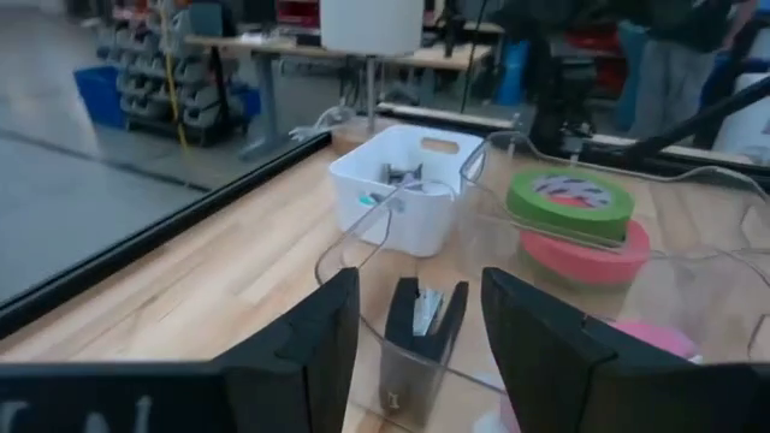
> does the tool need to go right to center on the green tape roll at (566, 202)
Yes.
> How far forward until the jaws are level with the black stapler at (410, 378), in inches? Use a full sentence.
Moving straight along its axis, the tool tip reaches the level of the black stapler at (410, 378) after 4.5in.
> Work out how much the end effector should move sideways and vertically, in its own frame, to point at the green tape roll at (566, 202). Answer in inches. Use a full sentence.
In the gripper's frame, pointing the fingers straight at the green tape roll at (566, 202) calls for a shift of 6.5in to the right and 2.3in down.
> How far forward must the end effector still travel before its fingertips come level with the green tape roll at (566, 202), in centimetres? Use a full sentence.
The green tape roll at (566, 202) lies ahead of the gripper tips, along the gripper axis, by 27.3cm.
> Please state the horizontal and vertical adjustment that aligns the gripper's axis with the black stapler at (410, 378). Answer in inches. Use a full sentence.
To line the gripper up with the black stapler at (410, 378) in its own frame, it should move 0.2in to the right and 5.3in down.
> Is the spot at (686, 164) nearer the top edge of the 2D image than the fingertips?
Yes.
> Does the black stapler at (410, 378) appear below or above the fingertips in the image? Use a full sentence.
The black stapler at (410, 378) appears below the fingertips in the image.
